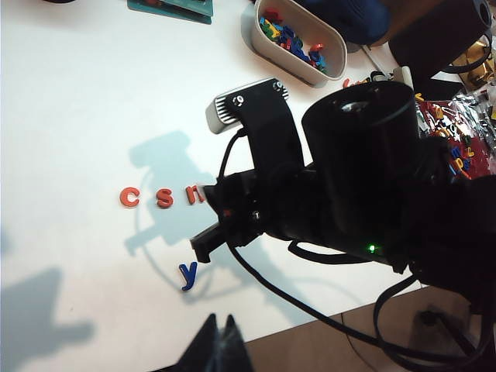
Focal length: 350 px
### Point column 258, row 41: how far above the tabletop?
Relative to the tabletop, the height of point column 258, row 41 is 0.025m.

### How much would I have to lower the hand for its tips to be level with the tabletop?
The tool tip's height over the tabletop is 0.346m.

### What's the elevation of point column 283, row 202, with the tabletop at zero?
Point column 283, row 202 is 0.229m above the tabletop.

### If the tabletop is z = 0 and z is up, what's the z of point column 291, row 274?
Measured up from the tabletop, point column 291, row 274 is at 0.000m.

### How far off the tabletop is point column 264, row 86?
Relative to the tabletop, the height of point column 264, row 86 is 0.235m.

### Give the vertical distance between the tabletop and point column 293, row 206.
Relative to the tabletop, the height of point column 293, row 206 is 0.236m.

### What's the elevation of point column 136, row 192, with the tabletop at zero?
Point column 136, row 192 is 0.000m above the tabletop.

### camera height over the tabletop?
The camera is 0.440m above the tabletop.

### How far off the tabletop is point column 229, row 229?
Point column 229, row 229 is 0.199m above the tabletop.

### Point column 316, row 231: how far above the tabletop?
Measured up from the tabletop, point column 316, row 231 is at 0.246m.

